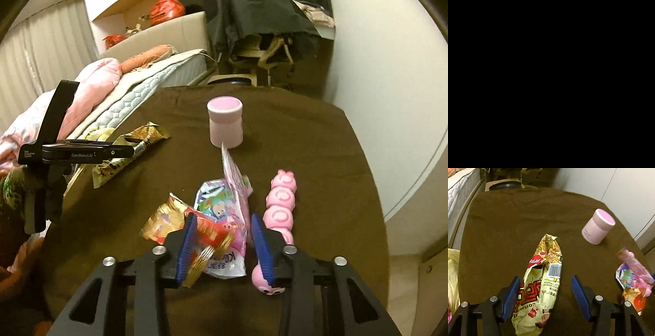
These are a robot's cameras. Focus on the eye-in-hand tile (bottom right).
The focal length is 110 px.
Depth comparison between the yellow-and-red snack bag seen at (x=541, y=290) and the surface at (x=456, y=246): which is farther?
The surface at (x=456, y=246)
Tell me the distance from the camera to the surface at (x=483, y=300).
Approx. 11 centimetres
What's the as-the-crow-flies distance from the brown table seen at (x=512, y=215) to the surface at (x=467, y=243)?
Approx. 11 centimetres
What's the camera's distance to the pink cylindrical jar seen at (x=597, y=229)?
Approx. 20 centimetres
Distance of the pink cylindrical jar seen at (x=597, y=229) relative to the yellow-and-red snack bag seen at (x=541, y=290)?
Approx. 16 centimetres
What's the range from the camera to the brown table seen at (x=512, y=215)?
Approx. 20 centimetres
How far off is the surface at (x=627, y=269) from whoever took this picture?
Approx. 19 centimetres
